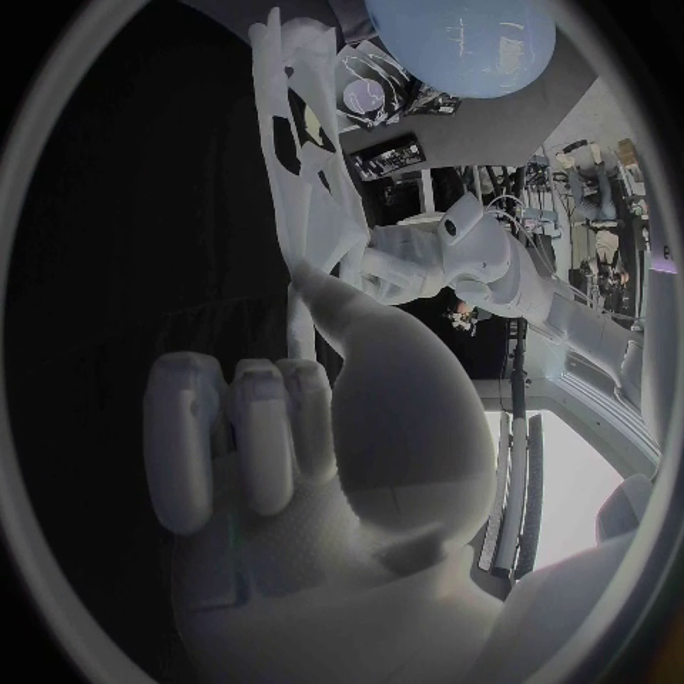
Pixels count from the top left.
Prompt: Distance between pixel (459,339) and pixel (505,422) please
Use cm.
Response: 231.5

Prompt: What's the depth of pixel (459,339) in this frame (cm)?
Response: 235.6

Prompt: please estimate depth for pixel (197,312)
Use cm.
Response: 38.4

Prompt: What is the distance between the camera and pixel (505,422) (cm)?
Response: 40.7

